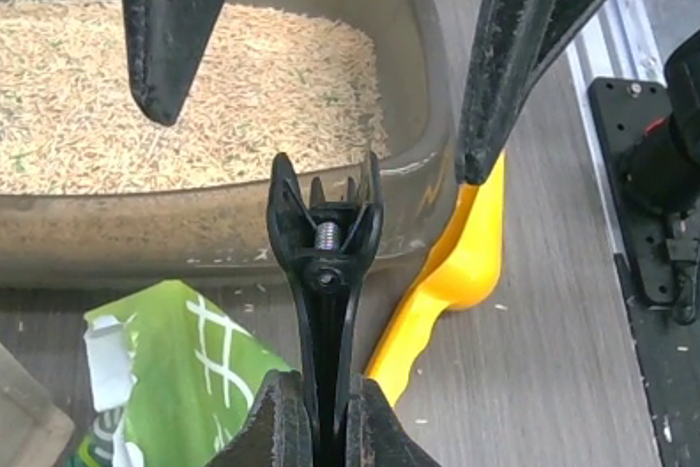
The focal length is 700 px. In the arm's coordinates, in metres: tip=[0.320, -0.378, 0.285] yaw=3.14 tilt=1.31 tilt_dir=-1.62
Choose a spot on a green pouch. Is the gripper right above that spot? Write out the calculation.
Green pouch: pixel (172, 390)
Where the gripper would land: (325, 389)
Error right in the picture ≈ -0.038 m
Error up in the picture ≈ 0.024 m
Picture right, in the arm's axes = (cos(yaw), sin(yaw)) = (cos(3.14), sin(3.14)) = (-1.000, 0.002)
Picture up, in the arm's axes = (-sin(yaw), cos(yaw)) = (-0.002, -1.000)
Move = error right × picture right + error up × picture up = -0.038 × (-1.000, 0.002) + 0.024 × (-0.002, -1.000) = (0.038, -0.024) m
New position = tip + move = (0.320, -0.378) + (0.038, -0.024) = (0.358, -0.402) m
Length of the move = √(0.038² + (-0.024)²) = 0.045 m
Lined up (within 0.02 m)? 0.045 ≥ 0.02, so no
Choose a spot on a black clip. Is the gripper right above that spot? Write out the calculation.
Black clip: pixel (326, 230)
Where the gripper would land: (325, 389)
Error right in the picture ≈ -0.003 m
Error up in the picture ≈ 0.026 m
Picture right, in the arm's axes = (cos(yaw), sin(yaw)) = (cos(3.14), sin(3.14)) = (-1.000, 0.002)
Picture up, in the arm's axes = (-sin(yaw), cos(yaw)) = (-0.002, -1.000)
Move = error right × picture right + error up × picture up = -0.003 × (-1.000, 0.002) + 0.026 × (-0.002, -1.000) = (0.003, -0.026) m
New position = tip + move = (0.320, -0.378) + (0.003, -0.026) = (0.323, -0.404) m
Length of the move = √(0.003² + (-0.026)²) = 0.026 m
Lined up (within 0.02 m)? 0.026 ≥ 0.02, so no
